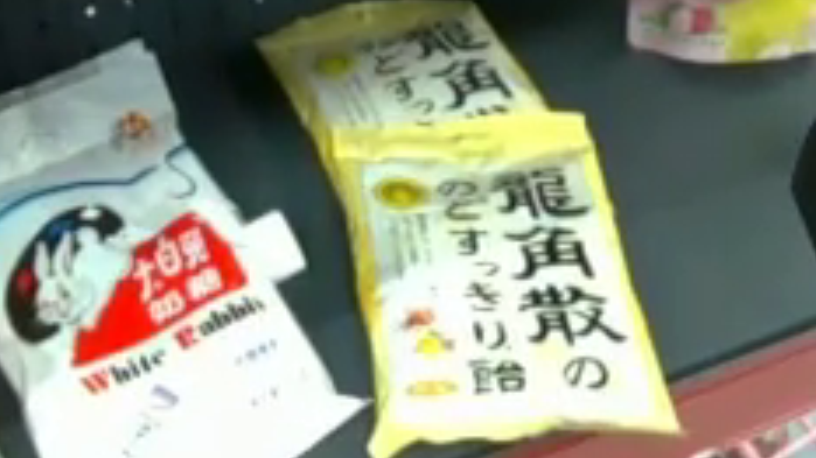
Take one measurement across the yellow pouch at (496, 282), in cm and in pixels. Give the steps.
Physical span ~ 12.4 cm
Edges: (362, 300), (626, 265)
Span in the image = sqrt((626 - 362)**2 + (300 - 265)**2) = 266 px
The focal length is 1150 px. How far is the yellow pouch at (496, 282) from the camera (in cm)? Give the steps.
Distance from the camera = focal length * physical span / span in the image = 1150 * 12.4 / 266 = 53.6 cm
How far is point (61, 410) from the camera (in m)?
0.468
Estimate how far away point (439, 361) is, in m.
0.494
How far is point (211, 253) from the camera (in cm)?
50.7
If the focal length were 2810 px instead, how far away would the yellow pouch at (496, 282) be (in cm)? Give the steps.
Distance from the camera = focal length * physical span / span in the image = 2810 * 12.4 / 266 = 131.0 cm
